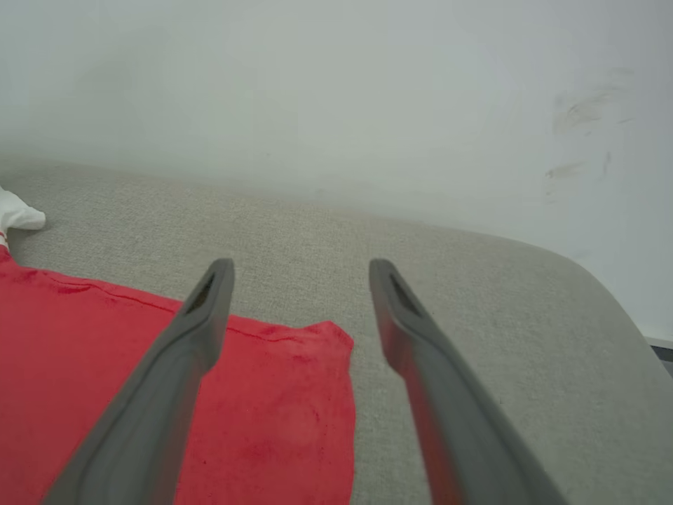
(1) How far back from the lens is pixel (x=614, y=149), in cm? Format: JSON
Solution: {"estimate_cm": 50.9}
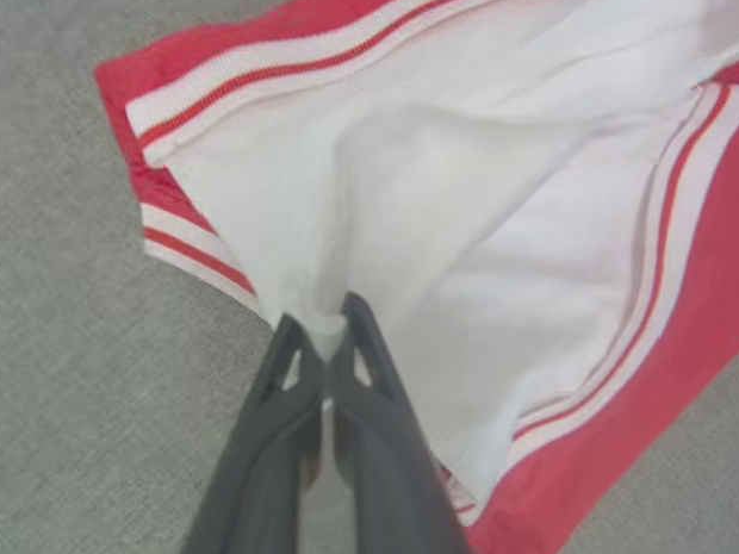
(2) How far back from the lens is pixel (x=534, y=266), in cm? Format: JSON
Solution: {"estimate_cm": 18.8}
